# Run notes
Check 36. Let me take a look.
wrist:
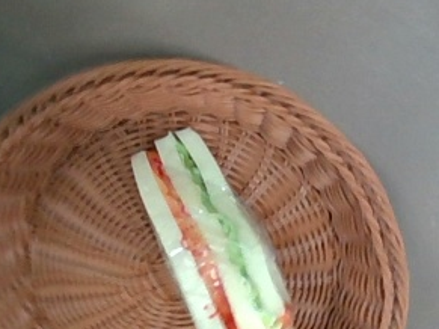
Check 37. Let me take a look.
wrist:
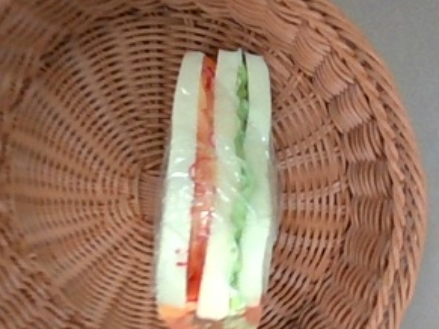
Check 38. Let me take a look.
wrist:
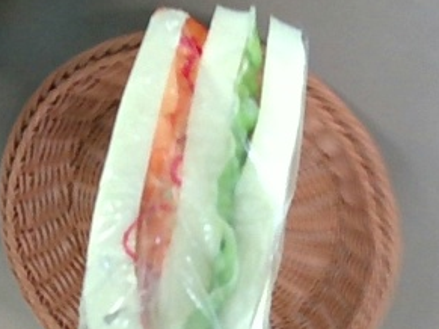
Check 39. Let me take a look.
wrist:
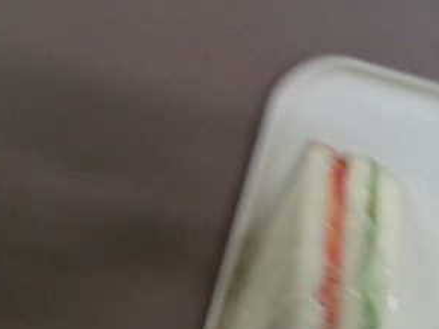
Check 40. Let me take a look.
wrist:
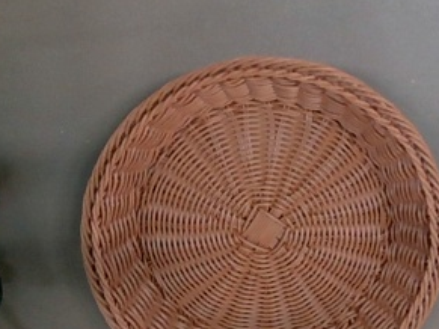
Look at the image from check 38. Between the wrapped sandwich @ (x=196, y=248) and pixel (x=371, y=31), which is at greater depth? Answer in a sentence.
I think pixel (x=371, y=31).
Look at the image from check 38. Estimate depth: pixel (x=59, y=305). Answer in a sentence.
The camera is 47.4 cm from pixel (x=59, y=305).
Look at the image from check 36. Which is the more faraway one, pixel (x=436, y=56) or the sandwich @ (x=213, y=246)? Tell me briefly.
Looks like pixel (x=436, y=56).
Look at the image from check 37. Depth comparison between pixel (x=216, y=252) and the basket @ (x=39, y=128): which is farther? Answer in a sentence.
That's the basket @ (x=39, y=128).
